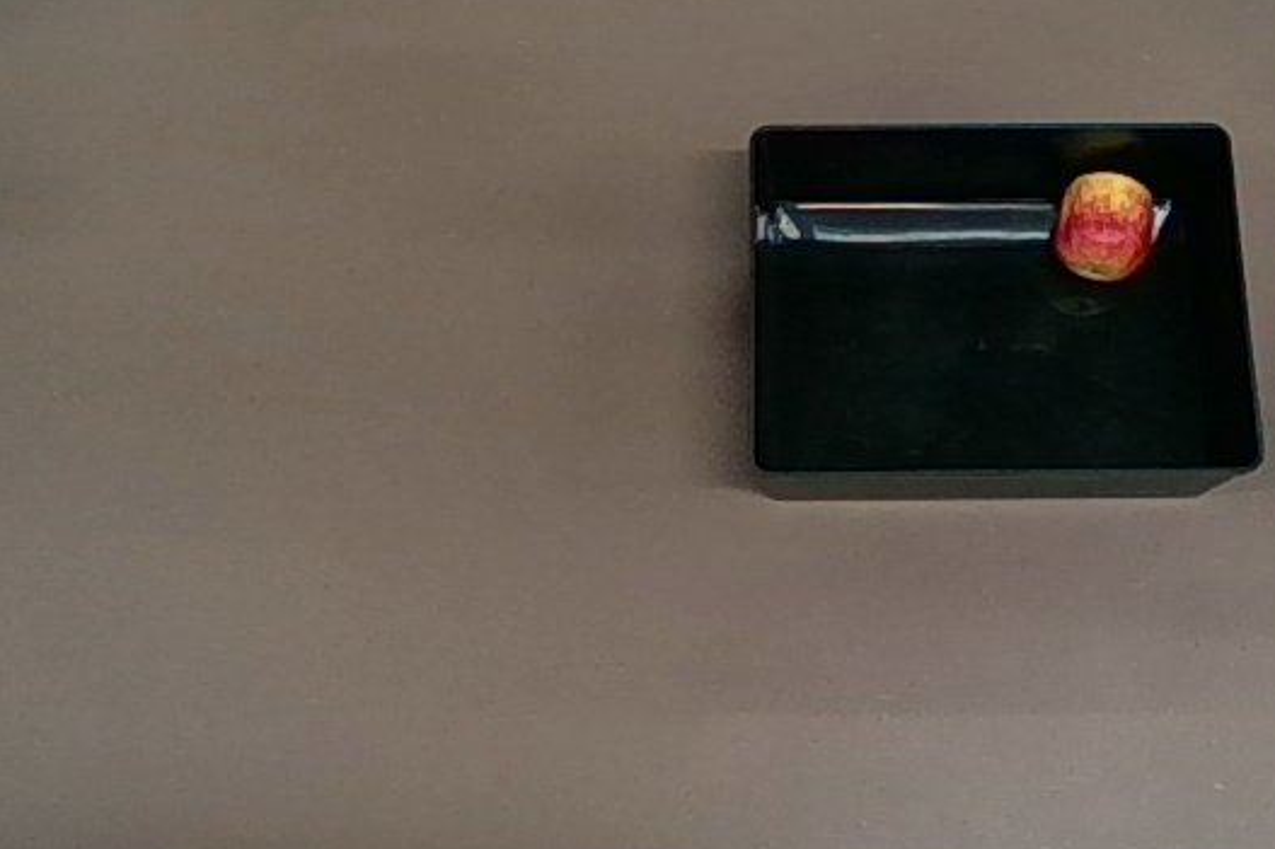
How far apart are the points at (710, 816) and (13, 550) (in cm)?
50.3
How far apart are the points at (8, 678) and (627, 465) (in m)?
0.429
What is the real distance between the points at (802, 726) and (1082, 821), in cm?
18.9
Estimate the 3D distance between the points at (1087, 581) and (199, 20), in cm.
77.5
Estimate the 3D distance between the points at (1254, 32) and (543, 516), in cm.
64.3
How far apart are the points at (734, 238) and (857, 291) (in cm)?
9.8
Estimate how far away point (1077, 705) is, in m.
1.036
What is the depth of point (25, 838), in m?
1.007
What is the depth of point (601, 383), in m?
1.106
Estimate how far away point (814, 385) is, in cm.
110.0
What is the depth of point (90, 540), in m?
1.069
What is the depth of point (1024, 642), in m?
1.048
